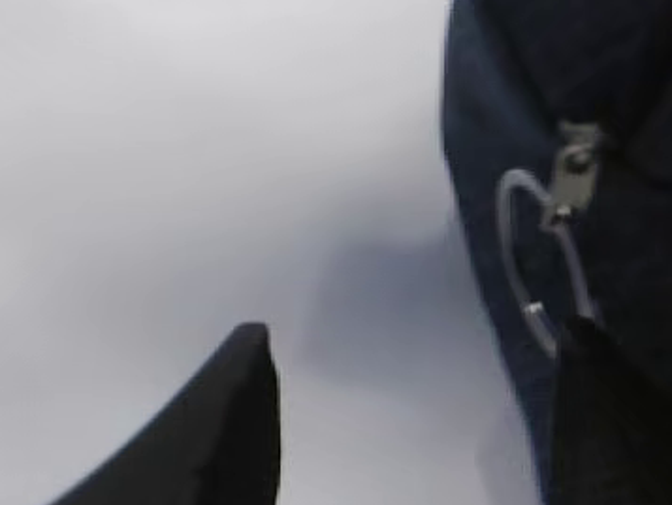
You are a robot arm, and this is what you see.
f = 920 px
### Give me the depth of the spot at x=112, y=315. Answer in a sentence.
Relative to the camera, the spot at x=112, y=315 sits at a depth of 19.9 cm.

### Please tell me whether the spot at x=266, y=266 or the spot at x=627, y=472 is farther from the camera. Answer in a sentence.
Given the spot at x=266, y=266 and the spot at x=627, y=472, the farther one from the lens is the spot at x=266, y=266.

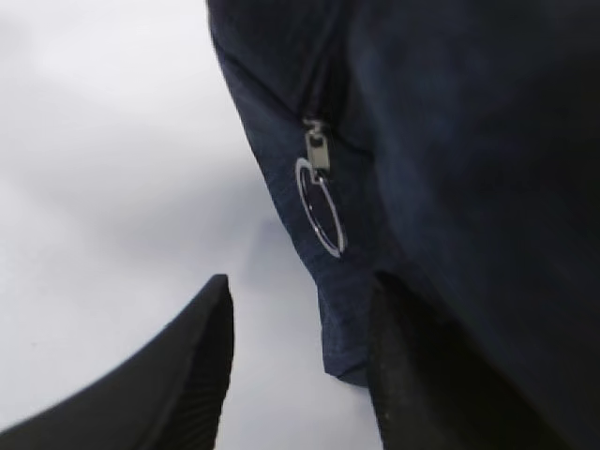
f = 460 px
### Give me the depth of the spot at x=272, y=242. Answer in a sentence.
Relative to the camera, the spot at x=272, y=242 sits at a depth of 19.5 cm.

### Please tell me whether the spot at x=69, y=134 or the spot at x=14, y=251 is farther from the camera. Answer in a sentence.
Given the spot at x=69, y=134 and the spot at x=14, y=251, the farther one from the lens is the spot at x=69, y=134.

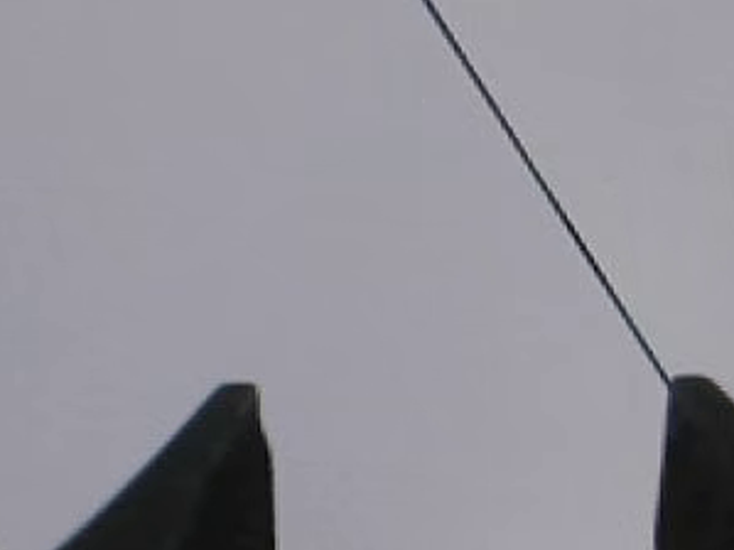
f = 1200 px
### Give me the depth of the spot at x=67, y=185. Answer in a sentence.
Relative to the camera, the spot at x=67, y=185 sits at a depth of 62.7 cm.

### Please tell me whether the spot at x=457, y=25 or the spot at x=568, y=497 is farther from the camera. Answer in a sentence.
Given the spot at x=457, y=25 and the spot at x=568, y=497, the farther one from the lens is the spot at x=568, y=497.

